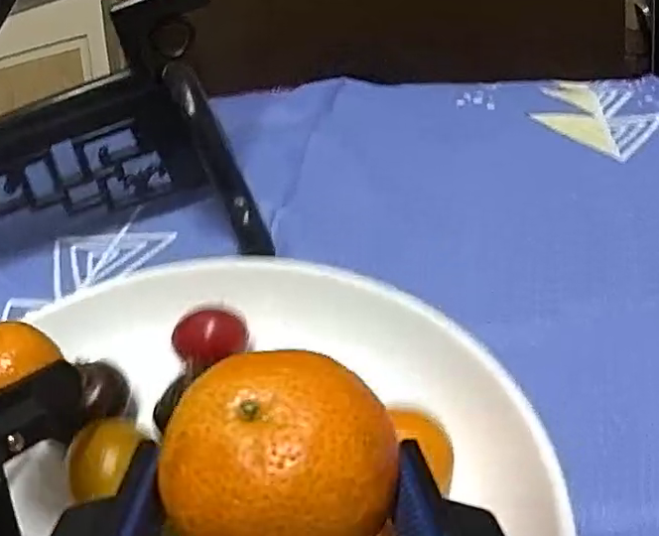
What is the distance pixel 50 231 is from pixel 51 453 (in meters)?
0.195

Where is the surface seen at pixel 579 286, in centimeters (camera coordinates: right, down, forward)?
(11.6, 0.7, 26.6)

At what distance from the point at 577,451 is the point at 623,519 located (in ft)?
0.108

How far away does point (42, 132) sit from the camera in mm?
313

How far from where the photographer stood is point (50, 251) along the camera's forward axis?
0.357 m

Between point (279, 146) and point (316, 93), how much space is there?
0.255 ft

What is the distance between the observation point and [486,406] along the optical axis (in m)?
0.192

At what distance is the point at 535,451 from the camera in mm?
171

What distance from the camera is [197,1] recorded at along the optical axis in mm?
300

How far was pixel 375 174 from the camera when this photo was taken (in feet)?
1.183

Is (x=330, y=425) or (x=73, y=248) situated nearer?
(x=330, y=425)

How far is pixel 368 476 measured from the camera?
9.9 cm

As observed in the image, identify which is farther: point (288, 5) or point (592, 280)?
point (288, 5)

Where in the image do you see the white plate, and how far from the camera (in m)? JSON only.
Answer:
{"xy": [504, 423], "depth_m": 0.184}

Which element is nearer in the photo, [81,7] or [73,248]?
[73,248]

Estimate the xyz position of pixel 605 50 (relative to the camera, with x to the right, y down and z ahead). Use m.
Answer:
(0.447, -0.349, 0.862)

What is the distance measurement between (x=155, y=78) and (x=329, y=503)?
28.5 cm

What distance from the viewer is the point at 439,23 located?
0.920 metres
